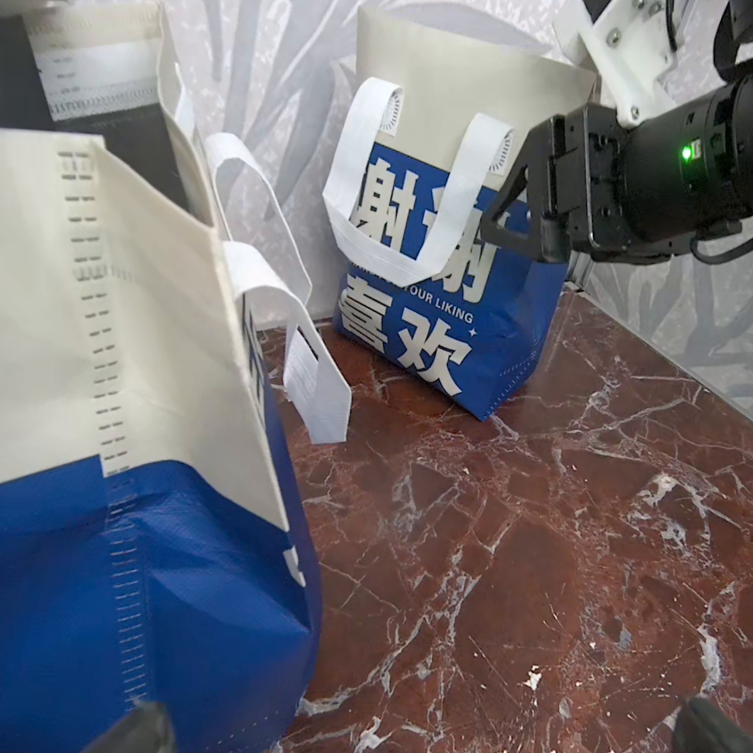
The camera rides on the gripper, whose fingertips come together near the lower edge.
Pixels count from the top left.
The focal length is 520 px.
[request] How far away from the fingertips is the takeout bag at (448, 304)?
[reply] Around 35.0 centimetres
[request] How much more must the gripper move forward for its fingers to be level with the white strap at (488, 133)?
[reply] Around 33.8 centimetres
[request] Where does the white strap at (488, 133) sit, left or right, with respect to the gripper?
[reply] Right
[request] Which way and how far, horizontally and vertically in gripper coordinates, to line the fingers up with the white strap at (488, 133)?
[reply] Right 4.6 centimetres, up 9.8 centimetres
